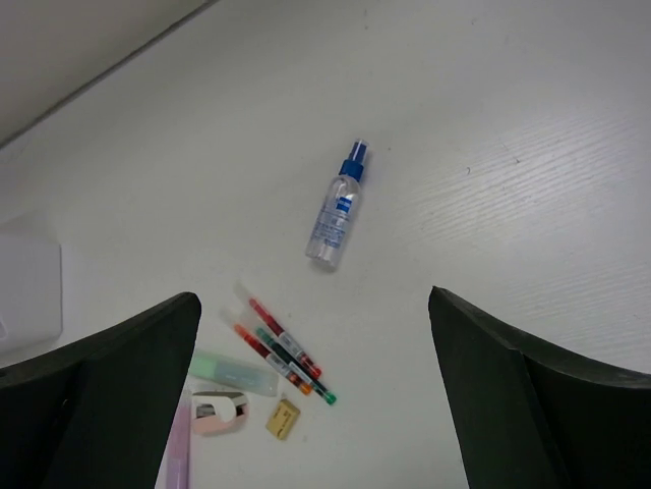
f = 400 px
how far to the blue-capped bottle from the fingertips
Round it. 26 cm.
